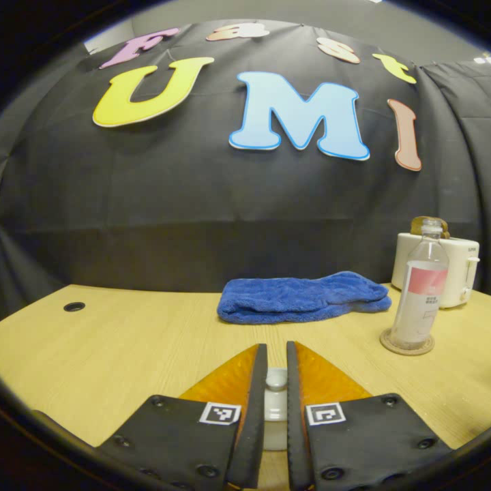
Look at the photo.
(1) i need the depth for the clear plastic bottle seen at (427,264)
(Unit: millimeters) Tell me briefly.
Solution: 229 millimeters from the camera.
